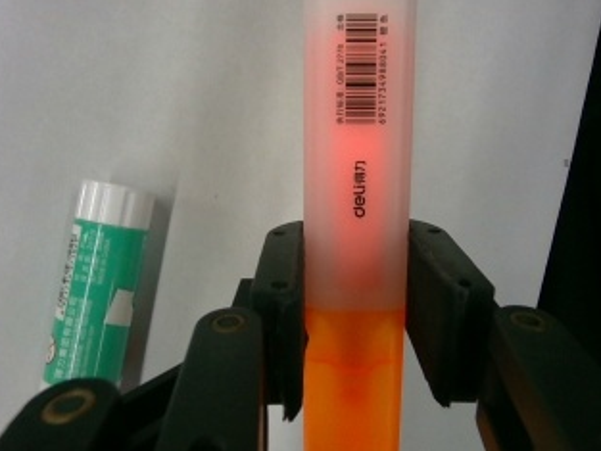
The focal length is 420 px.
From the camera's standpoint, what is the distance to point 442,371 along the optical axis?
7.2cm

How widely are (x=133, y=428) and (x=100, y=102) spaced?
14.1 cm

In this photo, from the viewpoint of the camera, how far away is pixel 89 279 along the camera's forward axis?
0.142 metres

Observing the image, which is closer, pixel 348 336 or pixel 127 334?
pixel 348 336

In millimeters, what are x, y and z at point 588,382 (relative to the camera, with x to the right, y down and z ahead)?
(37, 20, 51)

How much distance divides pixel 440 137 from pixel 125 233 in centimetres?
12.7

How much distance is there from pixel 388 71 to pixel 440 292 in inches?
1.59

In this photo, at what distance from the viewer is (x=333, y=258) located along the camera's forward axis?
7.9cm

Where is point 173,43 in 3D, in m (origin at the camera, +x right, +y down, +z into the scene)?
(-0.050, -0.072, 0.168)

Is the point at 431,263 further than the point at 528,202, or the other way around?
the point at 528,202

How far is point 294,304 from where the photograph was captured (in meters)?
0.067

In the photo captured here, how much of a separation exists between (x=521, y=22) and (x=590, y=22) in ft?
0.103

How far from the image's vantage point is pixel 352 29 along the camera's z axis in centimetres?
7.3

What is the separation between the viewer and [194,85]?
16.8 cm

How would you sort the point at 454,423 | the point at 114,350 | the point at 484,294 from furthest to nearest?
the point at 454,423 → the point at 114,350 → the point at 484,294

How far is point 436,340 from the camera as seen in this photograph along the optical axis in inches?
2.89

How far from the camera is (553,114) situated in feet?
0.568

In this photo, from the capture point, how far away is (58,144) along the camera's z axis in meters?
0.166

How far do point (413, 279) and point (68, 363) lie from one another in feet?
0.398

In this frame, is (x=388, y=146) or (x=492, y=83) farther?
(x=492, y=83)

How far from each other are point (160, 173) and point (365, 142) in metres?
0.114

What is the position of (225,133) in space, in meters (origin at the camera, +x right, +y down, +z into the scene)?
(-0.030, -0.037, 0.168)

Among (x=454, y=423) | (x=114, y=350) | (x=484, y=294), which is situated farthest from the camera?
(x=454, y=423)
